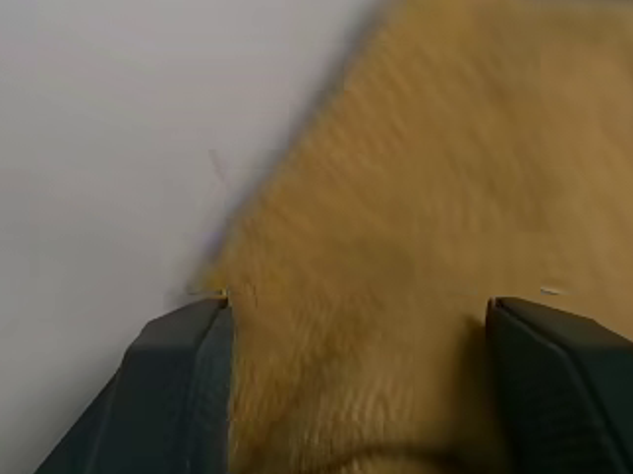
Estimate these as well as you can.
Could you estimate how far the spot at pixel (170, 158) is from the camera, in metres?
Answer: From the lens, the spot at pixel (170, 158) is about 0.110 metres away.
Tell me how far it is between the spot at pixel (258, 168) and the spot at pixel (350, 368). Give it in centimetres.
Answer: As the crow flies, the spot at pixel (258, 168) to the spot at pixel (350, 368) is 3.3 centimetres.
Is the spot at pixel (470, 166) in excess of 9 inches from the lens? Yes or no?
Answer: no
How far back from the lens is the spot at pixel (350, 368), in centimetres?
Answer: Looking through the camera, the spot at pixel (350, 368) is about 9.4 centimetres away.
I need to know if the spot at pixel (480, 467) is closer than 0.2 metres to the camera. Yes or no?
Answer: yes
